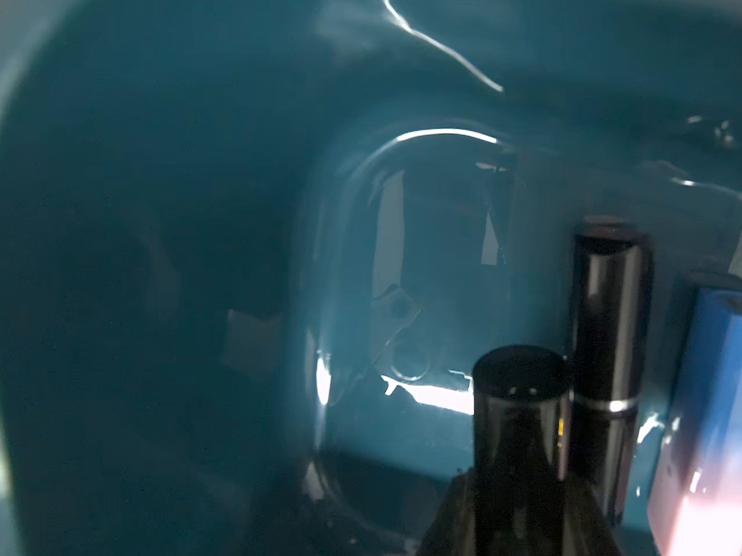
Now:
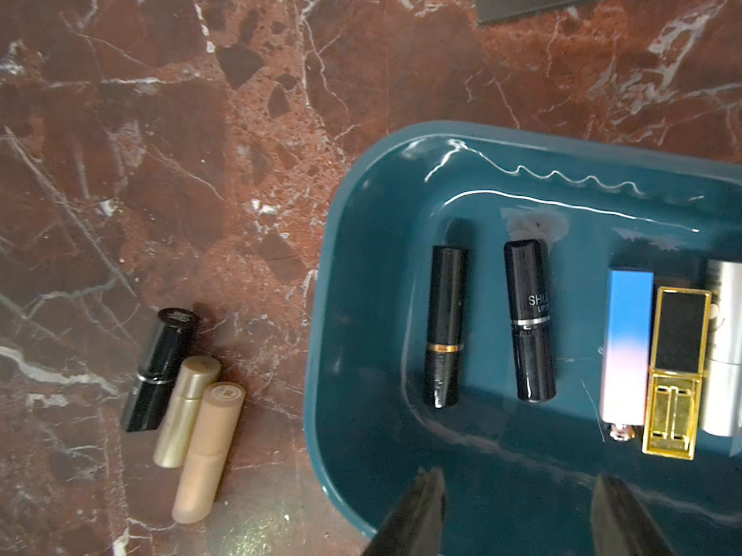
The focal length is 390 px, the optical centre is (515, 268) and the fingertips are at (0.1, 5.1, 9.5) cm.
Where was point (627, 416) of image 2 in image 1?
out of view
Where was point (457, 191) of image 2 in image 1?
[401, 125]
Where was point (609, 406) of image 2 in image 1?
[683, 548]
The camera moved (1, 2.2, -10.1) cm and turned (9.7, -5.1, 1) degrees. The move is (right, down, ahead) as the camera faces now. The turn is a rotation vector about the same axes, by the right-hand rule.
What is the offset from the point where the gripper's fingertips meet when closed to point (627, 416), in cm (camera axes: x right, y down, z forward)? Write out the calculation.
Same point in image 1: out of view, so can't triangulate
Depth ≈ 18.6 cm
Right of the camera ≈ 5.4 cm
Down from the camera ≈ 6.6 cm
Offset = (right, down, depth) - fingertips = (5.4, 6.6, 18.6) - (0.1, 5.1, 9.5) = (5.3, 1.5, 9.1) cm
Between the fingers? no
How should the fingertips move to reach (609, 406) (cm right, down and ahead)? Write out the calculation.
Same point in image 1: (683, 548)
Lens distortion: small
Without the rotation = (683, 548) rotated by (-9.7, 5.1, -1) degrees = (764, 678)
Shift in y = 678 - 406 = 272 px
Pixels from centre = 678 - 268 = 410 px
Depth = (focal length · move down - pixels from centre · move ahead) / shift = (390 · 2.2 - 410 · (-10.1)) / 272 = (858 - (-4141)) / 272 = 4999 / 272 = 18.4 cm
Right of the camera ≈ 4.5 cm
Down from the camera ≈ 6.1 cm
Offset = (right, down, depth) - fingertips = (4.5, 6.1, 18.4) - (0.1, 5.1, 9.5) = (4.4, 1.0, 8.9) cm
Between the fingers? no
